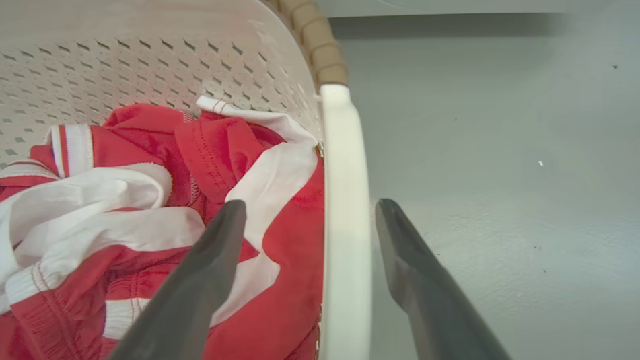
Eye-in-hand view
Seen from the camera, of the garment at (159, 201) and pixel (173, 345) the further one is the garment at (159, 201).
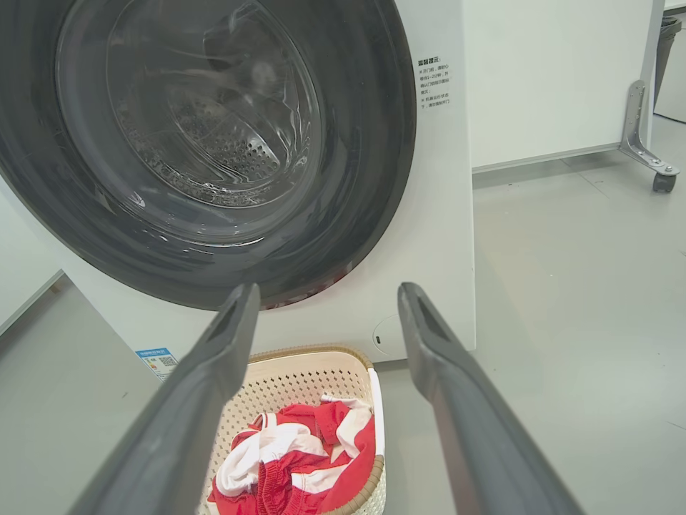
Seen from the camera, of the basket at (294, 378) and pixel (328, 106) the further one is the basket at (294, 378).
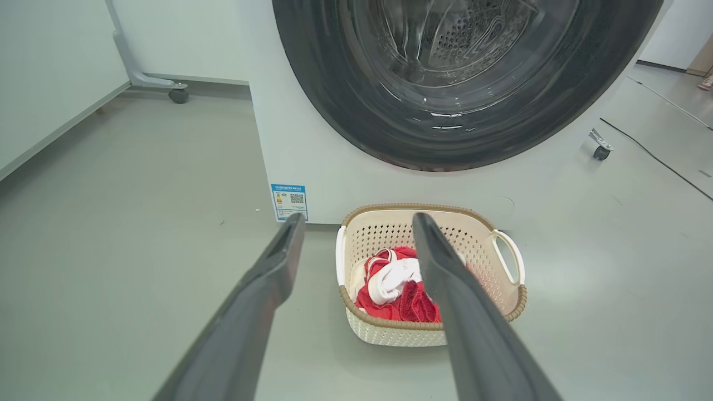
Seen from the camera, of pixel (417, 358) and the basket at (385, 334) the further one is pixel (417, 358).
